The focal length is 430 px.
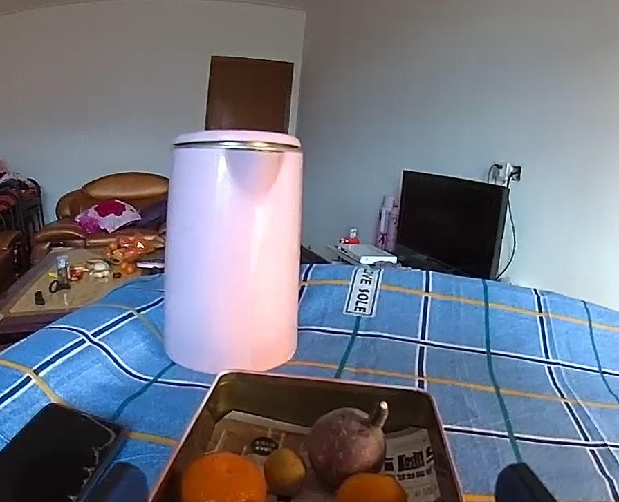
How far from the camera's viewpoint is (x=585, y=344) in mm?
444

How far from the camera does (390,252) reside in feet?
8.018

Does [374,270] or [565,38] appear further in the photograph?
[565,38]

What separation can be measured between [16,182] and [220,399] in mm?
3881

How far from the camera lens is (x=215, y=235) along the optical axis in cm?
34.8

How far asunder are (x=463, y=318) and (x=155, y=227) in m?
3.108

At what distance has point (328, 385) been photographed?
277 mm

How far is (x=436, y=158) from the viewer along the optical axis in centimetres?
229.5

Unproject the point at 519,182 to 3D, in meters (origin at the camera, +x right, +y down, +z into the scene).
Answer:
(0.924, -0.347, 1.726)

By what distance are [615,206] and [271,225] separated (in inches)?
58.01

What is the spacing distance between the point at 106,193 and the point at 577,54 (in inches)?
139.62

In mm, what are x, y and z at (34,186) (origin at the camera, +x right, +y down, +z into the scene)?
(-2568, -760, 3381)

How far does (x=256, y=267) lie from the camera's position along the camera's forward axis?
1.195ft

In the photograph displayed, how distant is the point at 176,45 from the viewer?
383.5 cm

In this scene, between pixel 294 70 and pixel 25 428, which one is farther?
pixel 294 70

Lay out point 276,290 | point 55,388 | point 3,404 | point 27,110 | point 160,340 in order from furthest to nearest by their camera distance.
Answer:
1. point 27,110
2. point 160,340
3. point 276,290
4. point 55,388
5. point 3,404

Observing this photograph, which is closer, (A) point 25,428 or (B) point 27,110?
(A) point 25,428

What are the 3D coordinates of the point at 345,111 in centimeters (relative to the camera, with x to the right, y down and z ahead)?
(28.6, -117.3, 338.1)

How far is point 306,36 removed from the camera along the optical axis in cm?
423.5

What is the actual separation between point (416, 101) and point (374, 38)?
847mm

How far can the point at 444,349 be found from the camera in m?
0.443

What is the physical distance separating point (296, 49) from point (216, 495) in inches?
187.71

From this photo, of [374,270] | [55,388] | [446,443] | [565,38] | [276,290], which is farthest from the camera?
[565,38]
